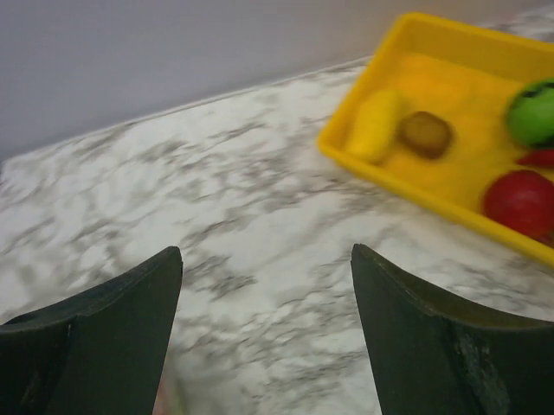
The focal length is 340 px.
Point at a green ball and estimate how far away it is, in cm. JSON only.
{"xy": [532, 113], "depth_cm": 37.2}
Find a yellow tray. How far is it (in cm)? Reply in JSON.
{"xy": [450, 181], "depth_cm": 43.7}
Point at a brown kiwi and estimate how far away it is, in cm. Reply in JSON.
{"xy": [424, 133], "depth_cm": 42.7}
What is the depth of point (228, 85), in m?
0.591
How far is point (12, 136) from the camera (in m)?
0.666
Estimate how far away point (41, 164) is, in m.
0.675
